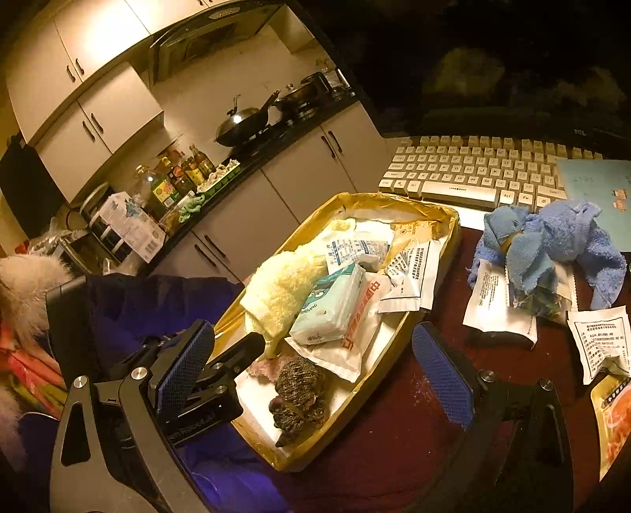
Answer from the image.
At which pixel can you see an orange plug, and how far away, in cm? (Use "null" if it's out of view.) null
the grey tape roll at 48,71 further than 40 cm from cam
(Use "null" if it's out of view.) null
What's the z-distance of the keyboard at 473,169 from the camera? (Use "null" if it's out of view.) 22.1 cm.
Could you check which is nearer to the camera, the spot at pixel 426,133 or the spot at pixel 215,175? The spot at pixel 426,133.
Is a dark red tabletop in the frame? Yes.
